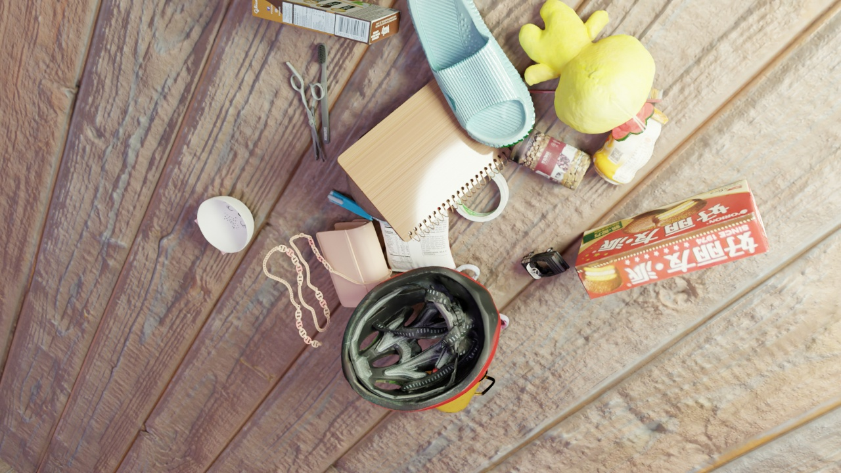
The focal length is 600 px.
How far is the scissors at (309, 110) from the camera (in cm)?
101.2
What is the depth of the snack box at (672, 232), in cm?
83.1
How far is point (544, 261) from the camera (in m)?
0.93
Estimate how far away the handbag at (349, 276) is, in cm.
103.7
